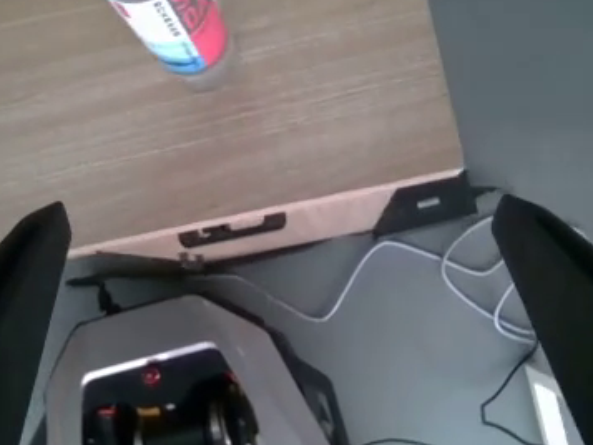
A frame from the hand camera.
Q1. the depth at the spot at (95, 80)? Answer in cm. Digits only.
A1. 44

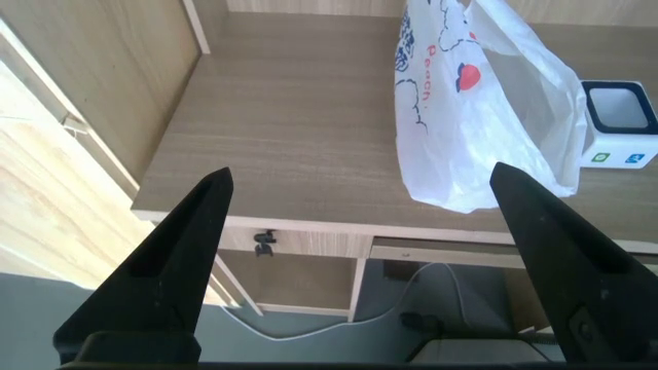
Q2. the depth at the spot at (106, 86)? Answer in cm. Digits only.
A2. 40

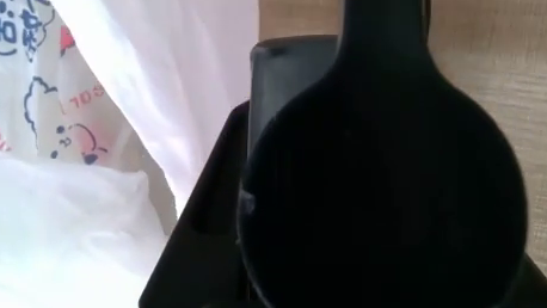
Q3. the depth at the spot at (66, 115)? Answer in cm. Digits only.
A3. 33

